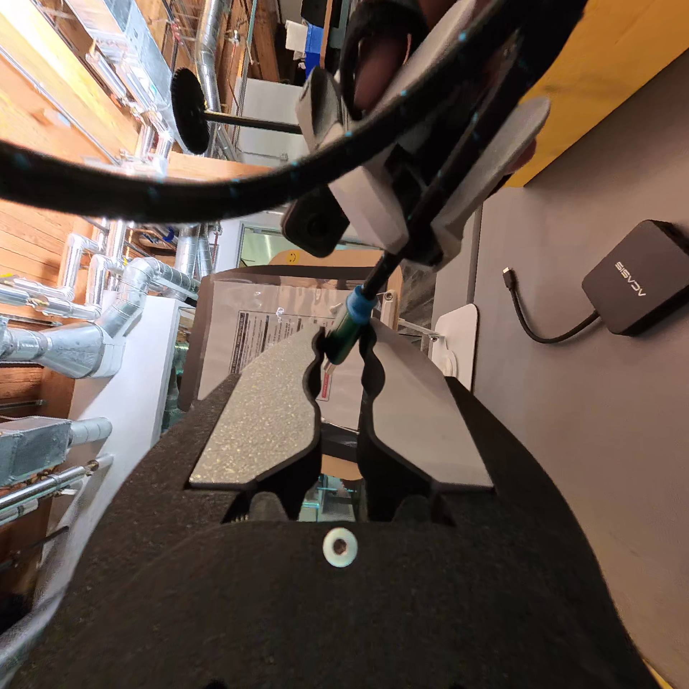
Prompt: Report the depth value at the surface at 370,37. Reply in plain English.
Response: Depth: 10.0 centimetres.

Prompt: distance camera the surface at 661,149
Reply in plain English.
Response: Roughly 20.5 centimetres.

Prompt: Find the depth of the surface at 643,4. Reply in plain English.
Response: Depth: 16.9 centimetres.

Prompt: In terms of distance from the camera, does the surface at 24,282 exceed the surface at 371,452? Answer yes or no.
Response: Yes.

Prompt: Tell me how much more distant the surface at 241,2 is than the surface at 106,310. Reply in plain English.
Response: It's 161.2 centimetres farther away.

